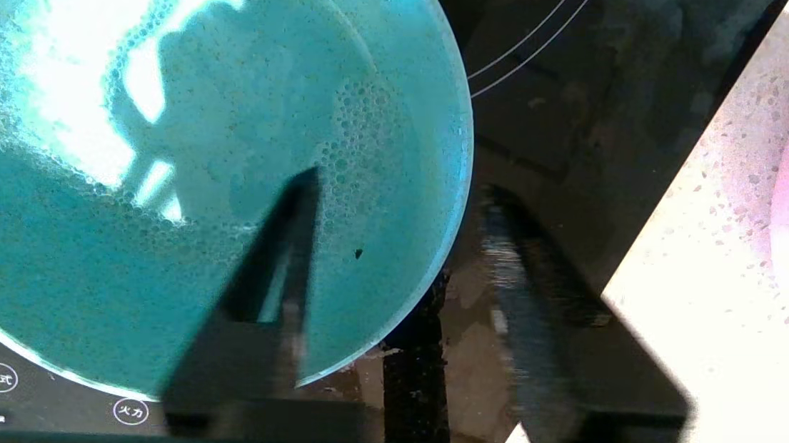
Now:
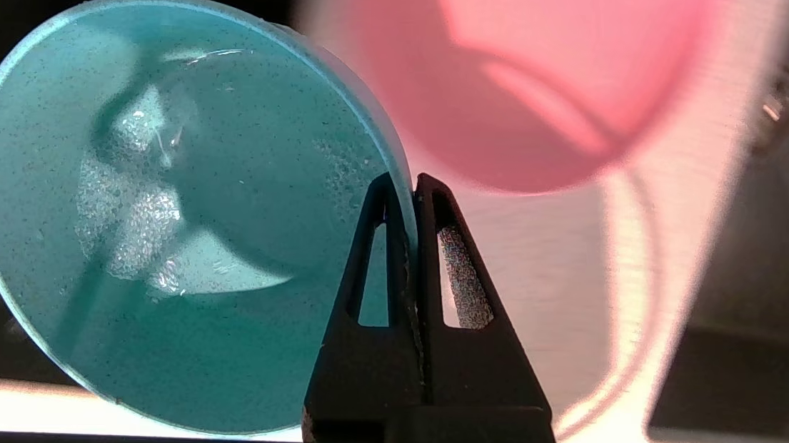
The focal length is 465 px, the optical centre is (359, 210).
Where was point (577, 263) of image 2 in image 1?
out of view
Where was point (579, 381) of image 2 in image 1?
out of view
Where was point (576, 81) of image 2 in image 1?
out of view
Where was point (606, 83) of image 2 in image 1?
out of view
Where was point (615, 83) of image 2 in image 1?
out of view
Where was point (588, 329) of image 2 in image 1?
out of view
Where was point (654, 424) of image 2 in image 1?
out of view
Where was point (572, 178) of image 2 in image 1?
out of view
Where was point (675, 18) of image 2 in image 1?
out of view
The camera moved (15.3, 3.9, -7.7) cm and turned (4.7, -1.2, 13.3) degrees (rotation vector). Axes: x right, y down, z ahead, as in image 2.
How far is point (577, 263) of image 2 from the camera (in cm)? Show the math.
In image 1: out of view, so can't triangulate
Depth ≈ 29.0 cm
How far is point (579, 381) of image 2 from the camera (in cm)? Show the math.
In image 1: out of view, so can't triangulate
Depth ≈ 31.0 cm
